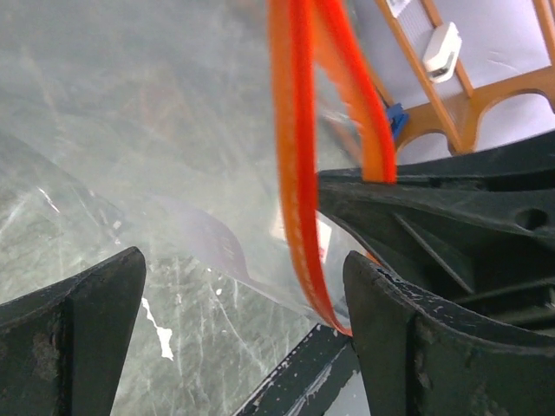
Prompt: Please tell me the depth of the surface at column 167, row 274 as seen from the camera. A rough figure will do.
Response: approximately 39 cm

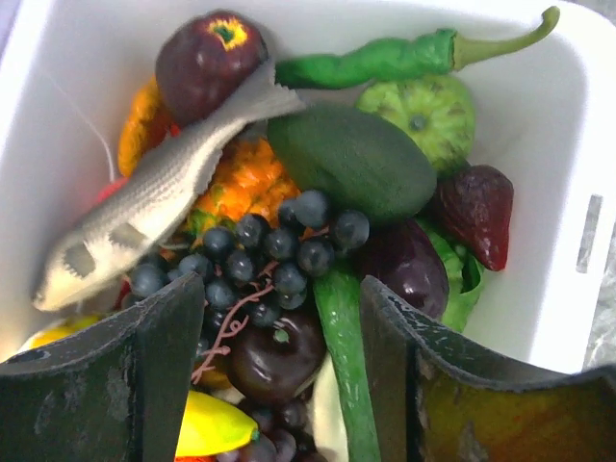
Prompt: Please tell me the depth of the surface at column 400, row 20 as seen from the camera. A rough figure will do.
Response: approximately 22 cm

